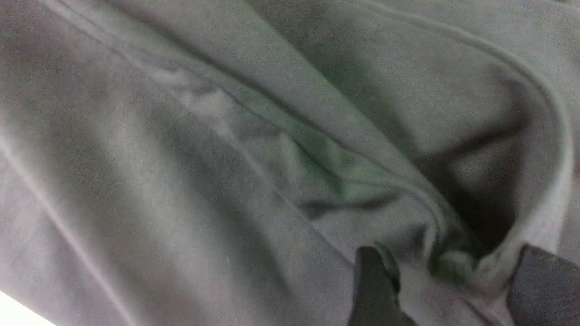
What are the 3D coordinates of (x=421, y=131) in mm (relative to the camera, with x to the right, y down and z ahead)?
(44, -14, 148)

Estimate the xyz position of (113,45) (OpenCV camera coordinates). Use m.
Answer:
(-0.070, -0.048, 0.157)

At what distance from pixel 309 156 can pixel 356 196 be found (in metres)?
0.022

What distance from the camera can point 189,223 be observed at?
14.9cm

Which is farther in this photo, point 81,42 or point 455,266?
point 81,42

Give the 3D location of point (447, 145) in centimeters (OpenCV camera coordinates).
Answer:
(5.3, -0.9, 14.7)

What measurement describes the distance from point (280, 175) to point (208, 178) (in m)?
0.028

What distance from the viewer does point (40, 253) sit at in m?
0.156

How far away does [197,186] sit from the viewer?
5.96 inches

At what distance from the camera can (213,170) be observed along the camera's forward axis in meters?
0.154

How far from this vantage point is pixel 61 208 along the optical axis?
152 millimetres

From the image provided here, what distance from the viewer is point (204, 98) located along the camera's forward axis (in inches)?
6.09

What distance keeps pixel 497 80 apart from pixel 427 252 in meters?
0.065

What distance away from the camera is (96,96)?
0.529 feet

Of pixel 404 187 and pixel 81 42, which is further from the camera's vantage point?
pixel 81 42

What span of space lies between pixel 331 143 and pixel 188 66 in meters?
0.061

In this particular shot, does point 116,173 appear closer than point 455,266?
No

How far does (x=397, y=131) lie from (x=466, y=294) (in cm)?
5.9

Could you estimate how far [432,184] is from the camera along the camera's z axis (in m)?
0.146

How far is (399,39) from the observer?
153 millimetres

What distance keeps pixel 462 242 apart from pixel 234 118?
90mm
